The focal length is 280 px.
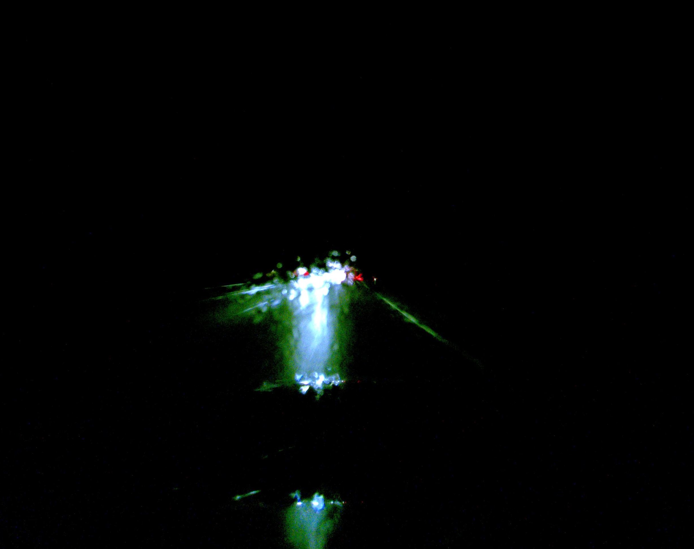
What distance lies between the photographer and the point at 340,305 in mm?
11834

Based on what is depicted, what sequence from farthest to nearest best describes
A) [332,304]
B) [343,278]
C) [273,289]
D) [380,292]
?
[343,278] → [273,289] → [380,292] → [332,304]

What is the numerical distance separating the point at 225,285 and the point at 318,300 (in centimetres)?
702

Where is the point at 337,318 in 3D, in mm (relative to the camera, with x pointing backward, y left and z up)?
(-8642, 313, -1369)

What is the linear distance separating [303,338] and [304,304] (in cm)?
631

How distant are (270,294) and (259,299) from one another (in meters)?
1.78

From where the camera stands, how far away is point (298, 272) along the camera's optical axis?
154 ft

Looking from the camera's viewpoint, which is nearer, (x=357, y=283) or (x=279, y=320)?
(x=279, y=320)

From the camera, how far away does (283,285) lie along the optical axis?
26.7 m

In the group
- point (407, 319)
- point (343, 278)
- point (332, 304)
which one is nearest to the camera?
point (407, 319)

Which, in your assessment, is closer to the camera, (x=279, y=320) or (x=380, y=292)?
(x=279, y=320)

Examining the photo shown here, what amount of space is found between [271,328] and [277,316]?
195 cm

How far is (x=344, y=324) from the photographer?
7689 millimetres

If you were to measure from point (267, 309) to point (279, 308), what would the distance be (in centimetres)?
70

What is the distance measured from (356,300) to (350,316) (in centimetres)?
509

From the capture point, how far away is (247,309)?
1161 centimetres

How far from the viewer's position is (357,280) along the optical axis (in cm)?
2881

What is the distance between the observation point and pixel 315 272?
28449 millimetres

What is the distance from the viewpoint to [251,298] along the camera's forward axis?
16.4m

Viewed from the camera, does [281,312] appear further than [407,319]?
Yes

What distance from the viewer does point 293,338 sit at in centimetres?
628

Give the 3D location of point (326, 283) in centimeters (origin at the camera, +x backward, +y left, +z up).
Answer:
(-2862, 215, -96)

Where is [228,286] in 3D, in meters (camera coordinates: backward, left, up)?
(-17.58, 7.58, -0.76)
